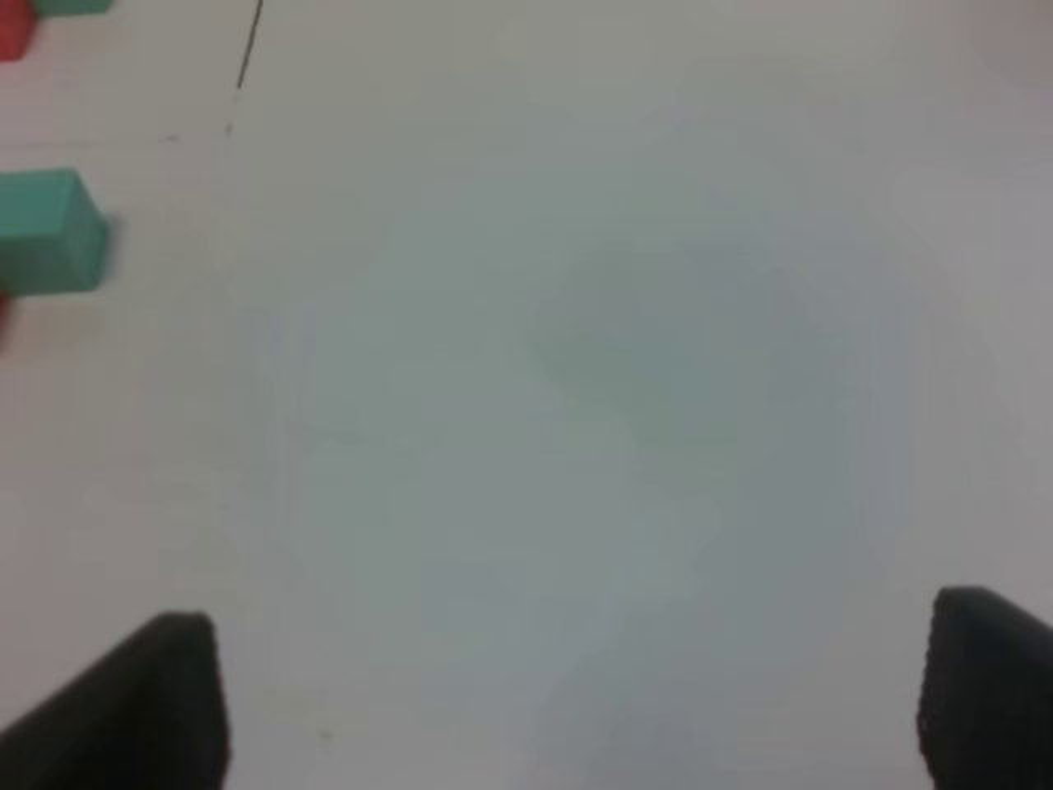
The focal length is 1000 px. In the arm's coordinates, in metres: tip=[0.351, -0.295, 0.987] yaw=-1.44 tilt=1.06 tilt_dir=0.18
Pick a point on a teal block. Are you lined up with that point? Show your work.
Teal block: at (50, 231)
Spot straight below the gripper: below the picture
Error right in the picture ~ -0.216 m
Error up in the picture ~ 0.280 m
Picture right, in the arm's axes = (cos(yaw), sin(yaw)) = (cos(-1.44), sin(-1.44)) = (0.130, -0.991)
Picture up, in the arm's axes = (-sin(yaw), cos(yaw)) = (0.991, 0.130)
Move = error right * picture right + error up * picture up = -0.216 * (0.130, -0.991) + 0.280 * (0.991, 0.130) = (0.249, 0.250) m
Target = tip + move = (0.351, -0.295) + (0.249, 0.250) = (0.600, -0.045) m
Length of the move = sqrt(0.249**2 + 0.250**2) = 0.353 m
Lined up (within 0.02 m)? 0.353 >= 0.02, so no
